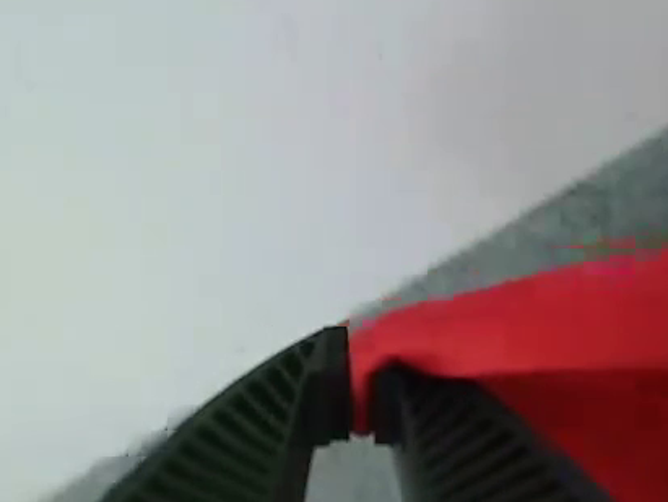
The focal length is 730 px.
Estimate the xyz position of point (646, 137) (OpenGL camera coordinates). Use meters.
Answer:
(0.142, 0.052, -0.322)

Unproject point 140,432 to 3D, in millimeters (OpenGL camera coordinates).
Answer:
(-103, -97, -409)

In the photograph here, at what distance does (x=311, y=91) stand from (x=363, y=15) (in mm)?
36

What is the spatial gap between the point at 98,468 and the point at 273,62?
25.5cm

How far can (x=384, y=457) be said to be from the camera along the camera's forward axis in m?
0.314

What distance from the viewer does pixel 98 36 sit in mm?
251

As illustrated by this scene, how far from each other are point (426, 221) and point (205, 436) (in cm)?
25.8

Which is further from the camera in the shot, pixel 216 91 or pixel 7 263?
pixel 7 263

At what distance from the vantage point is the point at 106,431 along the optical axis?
40.4 centimetres

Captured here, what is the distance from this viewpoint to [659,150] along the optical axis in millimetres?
315

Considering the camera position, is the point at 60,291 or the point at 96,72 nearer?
the point at 96,72

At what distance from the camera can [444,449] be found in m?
0.103

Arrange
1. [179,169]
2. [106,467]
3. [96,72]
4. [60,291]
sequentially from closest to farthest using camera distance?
[96,72], [179,169], [60,291], [106,467]

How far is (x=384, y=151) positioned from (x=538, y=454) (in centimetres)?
22.5

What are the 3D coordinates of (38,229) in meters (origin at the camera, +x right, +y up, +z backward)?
(-0.116, 0.009, -0.302)

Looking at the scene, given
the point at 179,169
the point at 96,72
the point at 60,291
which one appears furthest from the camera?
the point at 60,291

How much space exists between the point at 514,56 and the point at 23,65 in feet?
0.595

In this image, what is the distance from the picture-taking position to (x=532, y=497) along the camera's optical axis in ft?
0.297

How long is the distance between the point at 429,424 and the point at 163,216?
0.222 metres

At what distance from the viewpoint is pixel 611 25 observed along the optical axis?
0.292 metres

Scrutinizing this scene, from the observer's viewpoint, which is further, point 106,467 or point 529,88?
point 106,467

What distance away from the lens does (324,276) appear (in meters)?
0.360

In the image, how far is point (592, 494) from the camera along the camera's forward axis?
0.089 metres
